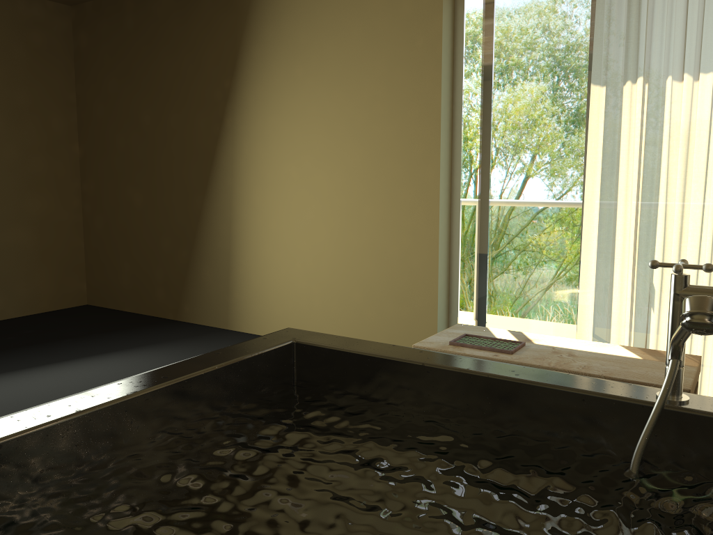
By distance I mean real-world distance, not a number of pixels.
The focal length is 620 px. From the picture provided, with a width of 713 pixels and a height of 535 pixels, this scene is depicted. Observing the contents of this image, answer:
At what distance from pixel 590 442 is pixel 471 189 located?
8.94 feet

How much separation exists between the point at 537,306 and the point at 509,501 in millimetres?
2765

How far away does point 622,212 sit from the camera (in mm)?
3110

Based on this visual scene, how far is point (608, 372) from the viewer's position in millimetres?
2399

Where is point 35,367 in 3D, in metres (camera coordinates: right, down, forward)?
(-1.98, 0.67, 3.80)

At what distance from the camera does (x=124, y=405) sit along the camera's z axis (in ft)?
3.65

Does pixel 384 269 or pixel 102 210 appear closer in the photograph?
pixel 384 269

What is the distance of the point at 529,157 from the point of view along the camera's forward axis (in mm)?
3540

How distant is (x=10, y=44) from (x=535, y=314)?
4585 millimetres

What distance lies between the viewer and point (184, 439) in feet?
3.93

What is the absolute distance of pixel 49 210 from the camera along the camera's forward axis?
538 cm

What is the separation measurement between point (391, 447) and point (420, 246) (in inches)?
105

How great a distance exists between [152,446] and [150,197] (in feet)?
13.9

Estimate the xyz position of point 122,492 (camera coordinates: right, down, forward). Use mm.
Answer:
(-378, 378, 999)

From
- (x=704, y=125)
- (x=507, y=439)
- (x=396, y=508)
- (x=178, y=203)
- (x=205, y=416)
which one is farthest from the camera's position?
(x=178, y=203)

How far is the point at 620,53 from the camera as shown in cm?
304

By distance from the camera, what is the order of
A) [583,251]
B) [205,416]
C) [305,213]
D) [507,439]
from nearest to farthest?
[507,439]
[205,416]
[583,251]
[305,213]

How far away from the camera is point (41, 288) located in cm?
536

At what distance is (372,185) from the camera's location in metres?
3.93

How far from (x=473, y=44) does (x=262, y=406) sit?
2.91 m

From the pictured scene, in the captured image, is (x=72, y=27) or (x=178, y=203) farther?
(x=72, y=27)

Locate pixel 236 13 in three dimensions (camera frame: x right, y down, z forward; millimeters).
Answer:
(-855, -1740, 4396)

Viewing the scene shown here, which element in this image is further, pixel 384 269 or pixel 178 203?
pixel 178 203
